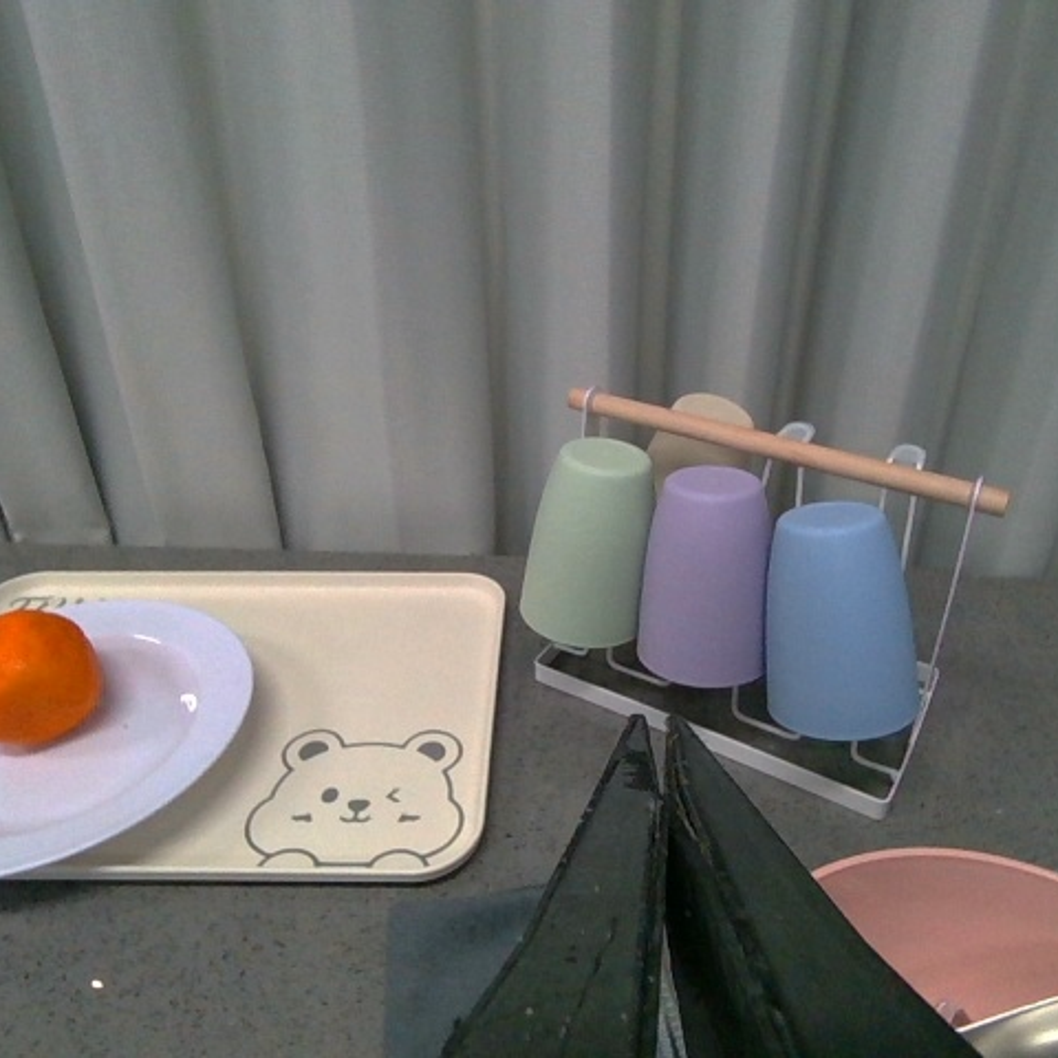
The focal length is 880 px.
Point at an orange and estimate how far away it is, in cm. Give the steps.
Position in the image: (27, 682)
Endpoints: (27, 611), (27, 743)
Size in pixels = 743 - 611 = 132 px
Real size ≈ 7.5 cm
Distance from the camera = focal length × real size / size in pixels = 880 × 7.5 / 132 = 50.0 cm
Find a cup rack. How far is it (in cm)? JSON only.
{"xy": [856, 776], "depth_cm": 49.0}
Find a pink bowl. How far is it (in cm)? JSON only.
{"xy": [992, 935], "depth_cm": 33.9}
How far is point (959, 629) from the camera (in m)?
0.633
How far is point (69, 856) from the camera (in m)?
0.412
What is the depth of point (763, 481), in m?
0.489
